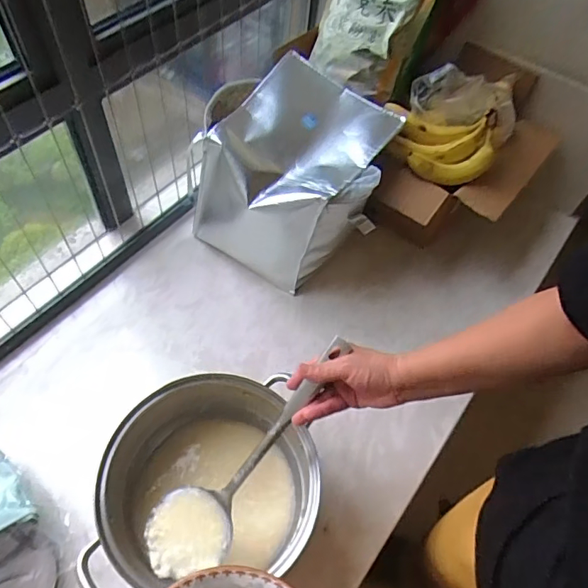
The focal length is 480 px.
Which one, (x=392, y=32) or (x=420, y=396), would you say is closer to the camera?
(x=420, y=396)

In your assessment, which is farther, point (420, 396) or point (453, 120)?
point (453, 120)

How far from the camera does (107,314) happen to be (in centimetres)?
97.2

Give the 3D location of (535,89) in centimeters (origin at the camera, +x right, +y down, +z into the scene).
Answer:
(51.4, -43.5, 105.7)

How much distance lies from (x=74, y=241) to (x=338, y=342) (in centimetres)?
78.1

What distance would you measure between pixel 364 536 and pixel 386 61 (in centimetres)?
87.7

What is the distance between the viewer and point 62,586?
27.21 inches

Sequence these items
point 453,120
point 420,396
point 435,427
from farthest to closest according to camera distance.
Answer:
1. point 453,120
2. point 435,427
3. point 420,396

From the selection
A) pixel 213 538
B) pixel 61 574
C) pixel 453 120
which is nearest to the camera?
pixel 213 538

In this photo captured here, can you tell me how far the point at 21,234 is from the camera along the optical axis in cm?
98.9

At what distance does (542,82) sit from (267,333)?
78.7cm

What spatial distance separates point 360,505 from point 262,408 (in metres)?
0.24

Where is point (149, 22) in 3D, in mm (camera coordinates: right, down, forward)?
(-229, -428, 760)

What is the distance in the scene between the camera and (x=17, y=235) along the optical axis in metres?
0.99

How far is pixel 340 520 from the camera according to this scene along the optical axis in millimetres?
802

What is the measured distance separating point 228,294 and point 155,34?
1.614 feet

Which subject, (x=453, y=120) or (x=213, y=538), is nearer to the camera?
(x=213, y=538)

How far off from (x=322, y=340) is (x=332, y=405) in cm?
40.9

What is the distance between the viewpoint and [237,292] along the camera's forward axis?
1017mm

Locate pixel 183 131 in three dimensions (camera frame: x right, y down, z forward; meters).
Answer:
(-0.255, -0.373, 1.107)

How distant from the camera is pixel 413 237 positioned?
3.598ft

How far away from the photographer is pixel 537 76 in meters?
1.05

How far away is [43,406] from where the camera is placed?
82.6 cm
